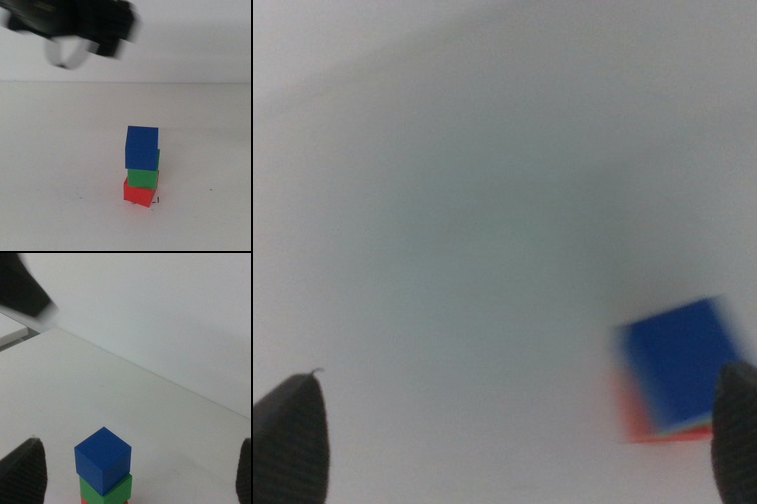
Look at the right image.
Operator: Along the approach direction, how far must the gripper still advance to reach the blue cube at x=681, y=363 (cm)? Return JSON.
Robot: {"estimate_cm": 14.4}
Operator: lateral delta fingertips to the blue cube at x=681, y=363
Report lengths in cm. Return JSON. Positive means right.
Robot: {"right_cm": 7.7}
